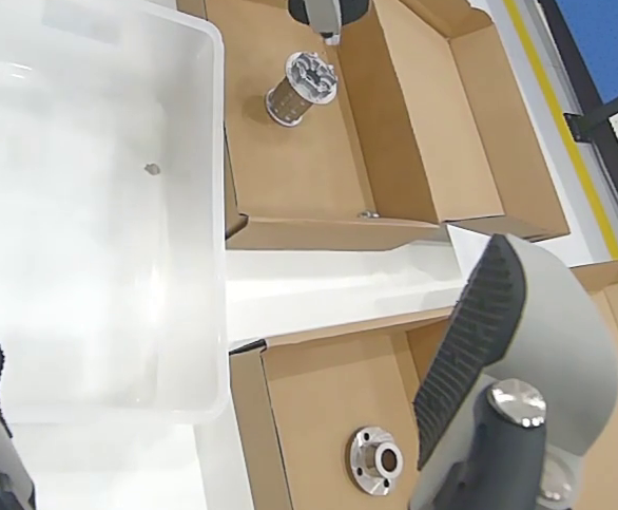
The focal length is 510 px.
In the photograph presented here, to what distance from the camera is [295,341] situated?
37.9 centimetres

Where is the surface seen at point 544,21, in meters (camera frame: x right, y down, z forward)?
(1.085, -1.064, 2.358)

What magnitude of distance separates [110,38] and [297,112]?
192 mm

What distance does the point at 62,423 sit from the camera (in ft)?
1.08

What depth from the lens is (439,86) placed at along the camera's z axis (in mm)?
662

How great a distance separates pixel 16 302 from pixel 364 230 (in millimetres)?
290

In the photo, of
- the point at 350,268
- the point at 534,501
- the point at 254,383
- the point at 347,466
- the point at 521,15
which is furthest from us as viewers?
the point at 521,15

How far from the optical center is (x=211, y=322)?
335 millimetres

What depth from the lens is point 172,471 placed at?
36.0 centimetres

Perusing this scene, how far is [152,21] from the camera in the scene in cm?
36.2

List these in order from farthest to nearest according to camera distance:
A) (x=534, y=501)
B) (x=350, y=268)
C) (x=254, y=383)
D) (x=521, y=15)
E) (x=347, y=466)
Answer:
1. (x=521, y=15)
2. (x=350, y=268)
3. (x=347, y=466)
4. (x=254, y=383)
5. (x=534, y=501)

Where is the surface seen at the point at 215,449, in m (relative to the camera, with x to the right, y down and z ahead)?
(-0.071, 0.145, 0.380)

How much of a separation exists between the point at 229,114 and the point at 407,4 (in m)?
0.35

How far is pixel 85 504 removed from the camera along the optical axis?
0.33m

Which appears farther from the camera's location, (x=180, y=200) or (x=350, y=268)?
(x=350, y=268)

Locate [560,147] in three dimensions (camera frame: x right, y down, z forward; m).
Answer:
(1.030, -0.435, 2.173)

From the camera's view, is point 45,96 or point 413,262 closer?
point 45,96

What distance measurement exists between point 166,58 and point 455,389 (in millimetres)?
386

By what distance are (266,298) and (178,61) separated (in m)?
0.22

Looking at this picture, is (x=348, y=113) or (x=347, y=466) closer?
(x=347, y=466)

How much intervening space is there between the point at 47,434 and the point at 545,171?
611 mm

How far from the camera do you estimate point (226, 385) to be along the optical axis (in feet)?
1.06

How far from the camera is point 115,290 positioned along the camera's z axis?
0.37 metres
